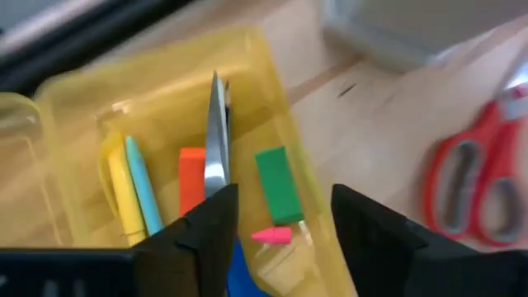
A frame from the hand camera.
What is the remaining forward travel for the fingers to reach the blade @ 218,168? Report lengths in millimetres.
44 mm.
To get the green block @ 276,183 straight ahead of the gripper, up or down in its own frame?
Down.
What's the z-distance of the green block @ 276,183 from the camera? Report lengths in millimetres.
166 mm.
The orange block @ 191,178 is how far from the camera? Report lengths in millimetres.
160 mm.
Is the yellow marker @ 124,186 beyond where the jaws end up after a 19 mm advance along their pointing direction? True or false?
True.
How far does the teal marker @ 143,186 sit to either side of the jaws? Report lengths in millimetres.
Left by 83 mm.
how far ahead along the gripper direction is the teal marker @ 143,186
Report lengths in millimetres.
45 mm.
